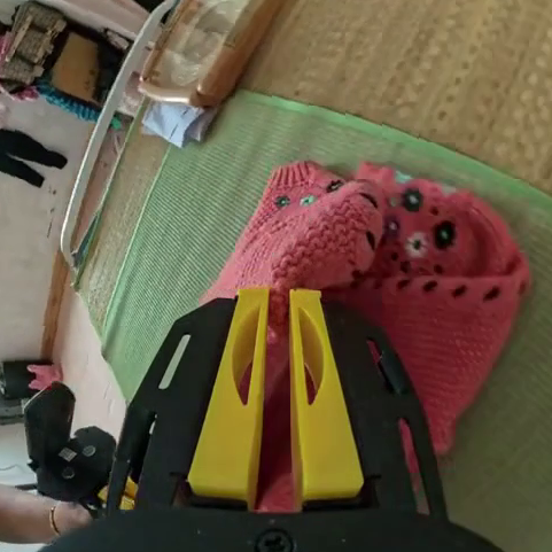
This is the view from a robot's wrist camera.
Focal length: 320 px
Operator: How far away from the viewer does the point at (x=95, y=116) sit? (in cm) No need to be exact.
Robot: 187 cm
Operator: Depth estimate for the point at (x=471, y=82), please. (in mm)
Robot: 281 mm
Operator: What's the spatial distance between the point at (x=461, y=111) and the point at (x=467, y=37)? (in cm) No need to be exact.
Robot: 11 cm
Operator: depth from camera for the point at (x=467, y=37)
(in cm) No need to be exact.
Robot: 28 cm
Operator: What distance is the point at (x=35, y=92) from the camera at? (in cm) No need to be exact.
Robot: 152 cm
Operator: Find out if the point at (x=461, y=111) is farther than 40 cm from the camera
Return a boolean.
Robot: False
